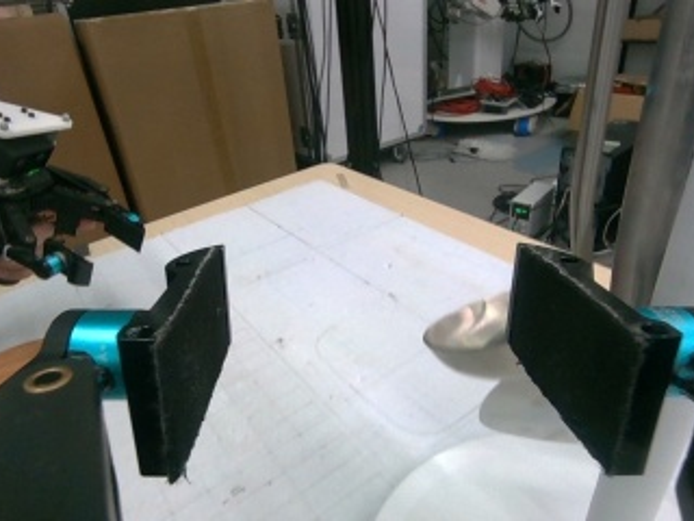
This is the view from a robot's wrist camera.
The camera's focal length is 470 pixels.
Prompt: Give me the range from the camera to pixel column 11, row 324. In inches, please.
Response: 19.0 in

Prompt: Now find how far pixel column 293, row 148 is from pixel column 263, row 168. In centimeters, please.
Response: 19.2 cm

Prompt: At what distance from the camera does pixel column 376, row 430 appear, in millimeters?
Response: 332 mm

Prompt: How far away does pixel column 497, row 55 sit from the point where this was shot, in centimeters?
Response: 313.2 cm

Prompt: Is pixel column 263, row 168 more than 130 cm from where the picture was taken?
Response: yes

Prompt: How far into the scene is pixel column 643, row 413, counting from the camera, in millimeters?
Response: 72 mm

